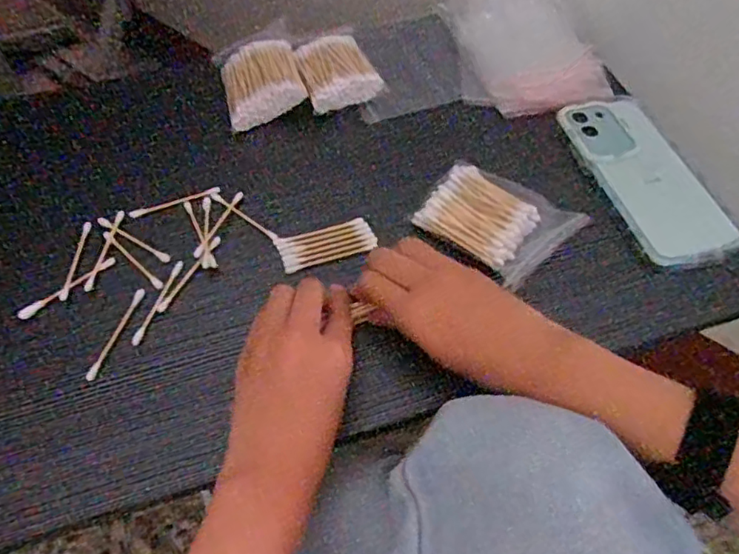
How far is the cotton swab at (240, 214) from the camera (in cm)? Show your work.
Endpoints: (211, 193), (277, 239)
Actual span ≈ 6.2 cm
Span in the image = √((277 - 211)² + (239 - 193)²) = 80 px
Focal length ≈ 580 px
Depth = focal length · actual span / span in the image = 580 · 6.2 / 80 = 45.0 cm
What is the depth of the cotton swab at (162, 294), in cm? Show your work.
Endpoints: (181, 261), (133, 345)
Actual span ≈ 6.8 cm
Span in the image = √((181 - 133)² + (345 - 261)²) = 97 px
Depth = focal length · actual span / span in the image = 580 · 6.8 / 97 = 40.7 cm
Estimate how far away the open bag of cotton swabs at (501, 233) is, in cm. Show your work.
Endpoints: (439, 180), (550, 255)
Actual span ≈ 9.9 cm
Span in the image = √((550 - 439)² + (255 - 180)²) = 134 px
Depth = focal length · actual span / span in the image = 580 · 9.9 / 134 = 42.9 cm
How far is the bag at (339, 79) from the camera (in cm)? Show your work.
Endpoints: (327, 36), (352, 105)
Actual span ≈ 6.6 cm
Span in the image = √((352 - 327)² + (105 - 36)²) = 73 px
Depth = focal length · actual span / span in the image = 580 · 6.6 / 73 = 52.4 cm
